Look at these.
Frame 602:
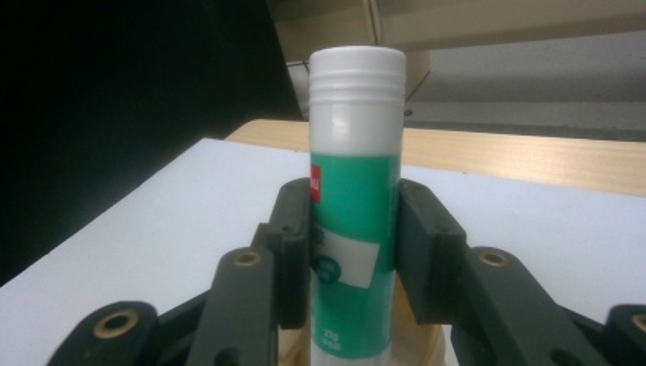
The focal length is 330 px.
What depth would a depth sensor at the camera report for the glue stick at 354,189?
8.4 cm
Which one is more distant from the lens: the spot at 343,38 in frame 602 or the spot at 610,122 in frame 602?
The spot at 343,38 in frame 602
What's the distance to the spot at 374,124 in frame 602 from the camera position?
8.2 cm
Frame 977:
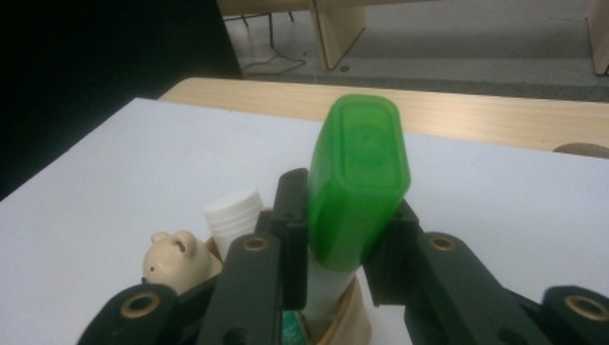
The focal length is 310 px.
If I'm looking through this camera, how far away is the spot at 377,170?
6.4 cm
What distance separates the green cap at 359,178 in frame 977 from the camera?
6.4 cm
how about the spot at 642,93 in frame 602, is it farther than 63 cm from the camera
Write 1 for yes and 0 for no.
1
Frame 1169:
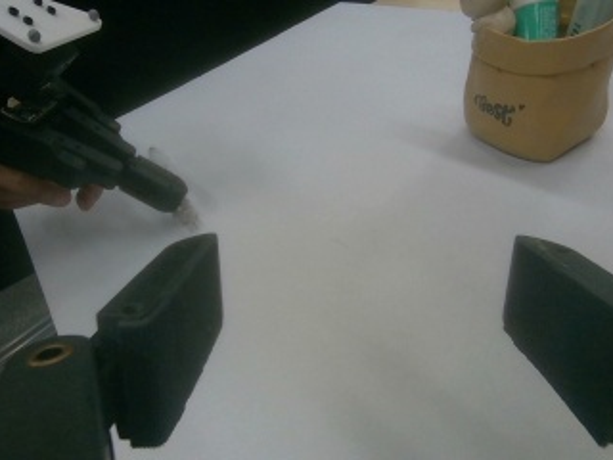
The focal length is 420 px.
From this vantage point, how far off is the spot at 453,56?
39.1 cm
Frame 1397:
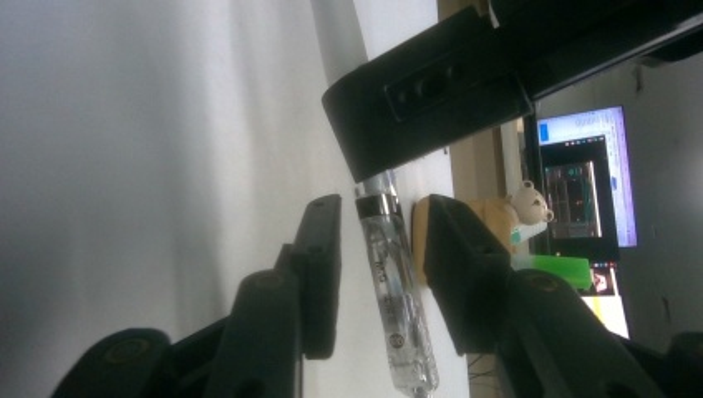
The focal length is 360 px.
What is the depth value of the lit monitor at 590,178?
153.2 cm
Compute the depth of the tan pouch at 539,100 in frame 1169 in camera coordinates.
22.5 cm
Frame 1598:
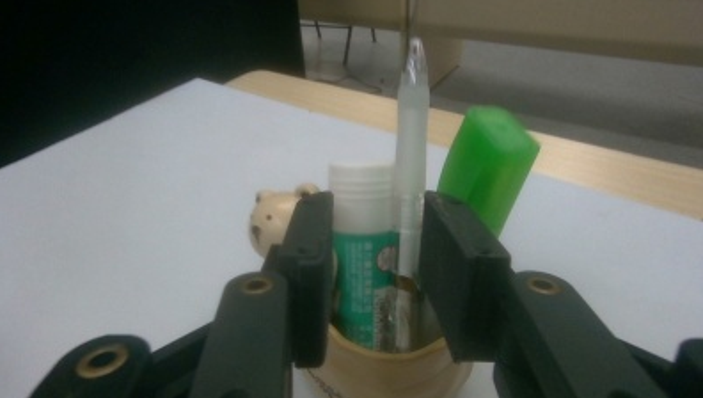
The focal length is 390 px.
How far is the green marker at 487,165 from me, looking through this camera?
10.6 cm
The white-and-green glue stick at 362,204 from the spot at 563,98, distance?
191.6 cm
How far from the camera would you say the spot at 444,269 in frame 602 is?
7.3 cm
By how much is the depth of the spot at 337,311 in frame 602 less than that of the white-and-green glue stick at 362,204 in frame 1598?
4.4 cm
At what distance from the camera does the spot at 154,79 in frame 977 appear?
95.0 cm
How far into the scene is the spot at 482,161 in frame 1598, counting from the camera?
10.6 cm
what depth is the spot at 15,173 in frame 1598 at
34.3 cm
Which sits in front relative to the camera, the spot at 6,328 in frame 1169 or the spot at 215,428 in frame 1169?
The spot at 215,428 in frame 1169
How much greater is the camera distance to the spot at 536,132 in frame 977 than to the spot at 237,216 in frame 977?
15.0 cm
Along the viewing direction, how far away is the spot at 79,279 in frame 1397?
7.8 cm
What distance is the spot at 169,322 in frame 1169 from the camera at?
7.4 cm
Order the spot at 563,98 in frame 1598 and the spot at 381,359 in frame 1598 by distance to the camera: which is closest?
The spot at 381,359 in frame 1598
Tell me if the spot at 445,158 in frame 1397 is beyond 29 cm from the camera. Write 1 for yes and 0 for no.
1
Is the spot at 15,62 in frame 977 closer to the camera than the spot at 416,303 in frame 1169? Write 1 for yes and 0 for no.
0
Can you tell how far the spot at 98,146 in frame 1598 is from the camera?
37.1 cm
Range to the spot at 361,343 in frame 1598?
13.5 cm
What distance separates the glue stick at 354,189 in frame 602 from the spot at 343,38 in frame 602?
162.1 cm
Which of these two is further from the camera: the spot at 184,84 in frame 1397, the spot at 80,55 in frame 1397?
The spot at 184,84 in frame 1397
